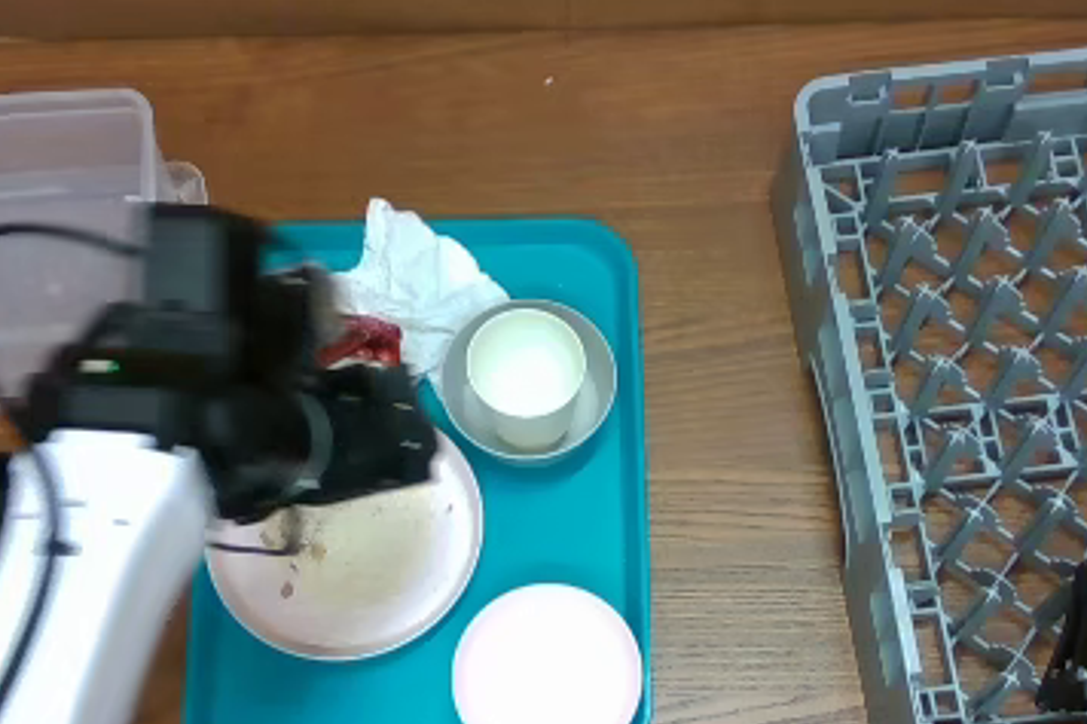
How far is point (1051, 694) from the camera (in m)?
0.72
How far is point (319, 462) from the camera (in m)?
0.71
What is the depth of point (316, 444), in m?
0.70
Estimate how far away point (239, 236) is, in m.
0.63
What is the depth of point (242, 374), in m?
0.59
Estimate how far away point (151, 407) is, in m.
0.54
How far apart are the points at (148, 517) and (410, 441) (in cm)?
23.6
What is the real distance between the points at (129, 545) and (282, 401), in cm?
18.9
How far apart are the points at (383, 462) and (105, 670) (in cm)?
25.7
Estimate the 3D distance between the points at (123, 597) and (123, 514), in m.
0.03
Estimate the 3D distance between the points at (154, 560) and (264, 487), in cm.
17.0
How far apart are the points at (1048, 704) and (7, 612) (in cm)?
51.0
